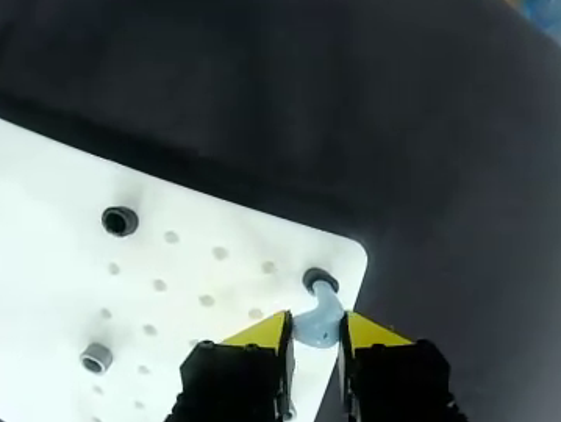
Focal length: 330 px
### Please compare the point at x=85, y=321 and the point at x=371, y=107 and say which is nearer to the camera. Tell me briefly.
The point at x=85, y=321 is closer to the camera.

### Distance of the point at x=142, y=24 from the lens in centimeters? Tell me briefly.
The point at x=142, y=24 sits about 12.4 cm away.

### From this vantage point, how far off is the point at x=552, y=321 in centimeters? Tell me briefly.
The camera is 16.8 cm from the point at x=552, y=321.

